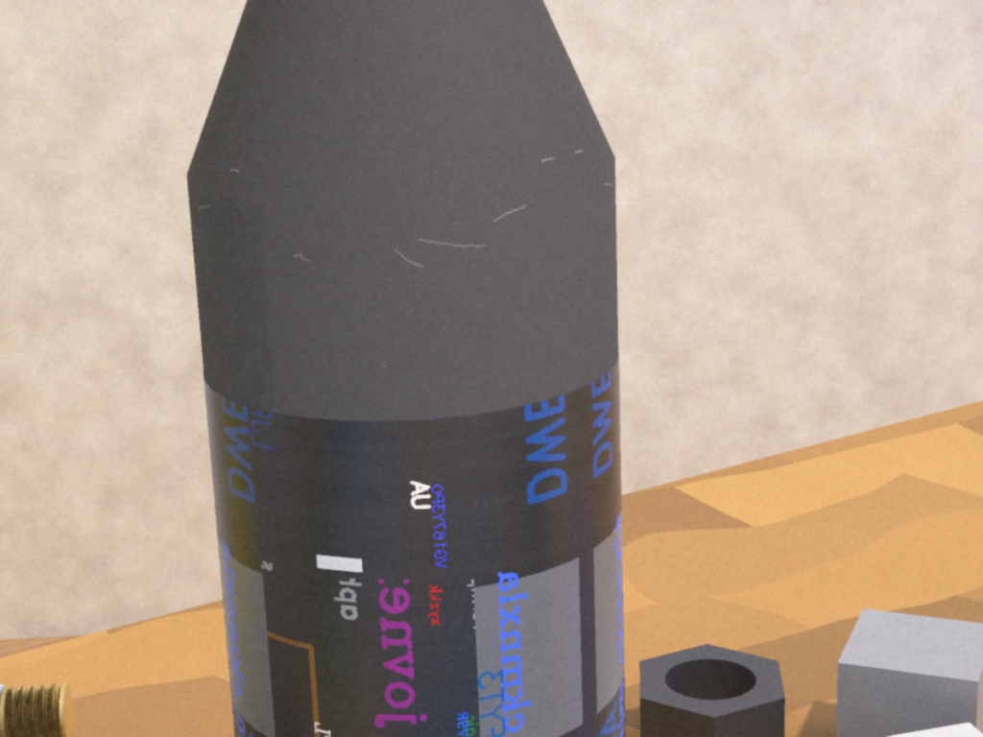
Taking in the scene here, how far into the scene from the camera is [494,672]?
0.992ft

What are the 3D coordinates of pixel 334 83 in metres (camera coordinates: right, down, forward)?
(-0.025, -0.045, 0.280)

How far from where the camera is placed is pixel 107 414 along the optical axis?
2.604m

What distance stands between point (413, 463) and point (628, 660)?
26.5 centimetres

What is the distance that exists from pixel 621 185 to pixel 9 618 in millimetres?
1139

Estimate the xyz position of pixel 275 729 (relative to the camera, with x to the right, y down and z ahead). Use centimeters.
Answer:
(-3.9, 6.5, 31.4)

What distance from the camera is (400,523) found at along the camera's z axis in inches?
11.49

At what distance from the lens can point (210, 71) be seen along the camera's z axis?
8.115ft

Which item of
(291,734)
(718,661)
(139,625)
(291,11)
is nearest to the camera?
(291,11)

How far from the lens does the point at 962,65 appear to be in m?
2.532

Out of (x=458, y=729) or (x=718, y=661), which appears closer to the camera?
(x=458, y=729)

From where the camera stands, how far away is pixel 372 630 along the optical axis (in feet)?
0.978

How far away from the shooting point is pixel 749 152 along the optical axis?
2550 mm

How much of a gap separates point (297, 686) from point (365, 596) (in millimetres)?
24

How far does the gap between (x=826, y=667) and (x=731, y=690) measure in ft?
0.165

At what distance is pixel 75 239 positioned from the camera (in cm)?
252.9

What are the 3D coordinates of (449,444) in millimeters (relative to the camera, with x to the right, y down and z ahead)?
(-7, 13, 289)

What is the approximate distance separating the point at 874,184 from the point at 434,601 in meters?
2.368

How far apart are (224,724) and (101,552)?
222.4cm

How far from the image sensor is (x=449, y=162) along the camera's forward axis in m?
0.279

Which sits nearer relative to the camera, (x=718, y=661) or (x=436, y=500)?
(x=436, y=500)

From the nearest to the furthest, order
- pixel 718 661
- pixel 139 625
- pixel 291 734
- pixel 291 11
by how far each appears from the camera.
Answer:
pixel 291 11
pixel 291 734
pixel 718 661
pixel 139 625

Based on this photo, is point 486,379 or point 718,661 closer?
point 486,379
